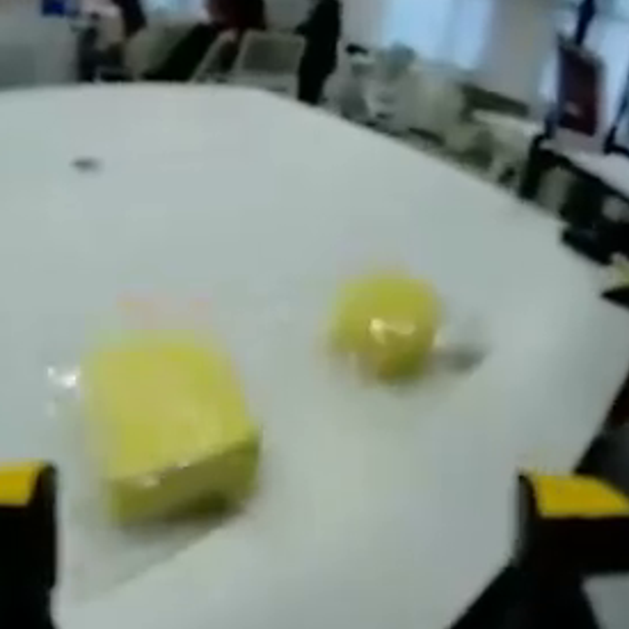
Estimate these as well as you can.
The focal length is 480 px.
Width across the round yellow block, please. Use cm. Number only.
Answer:
7.1
From this vantage point, how far off is the round yellow block? Use cm. Number only.
Answer:
31.8
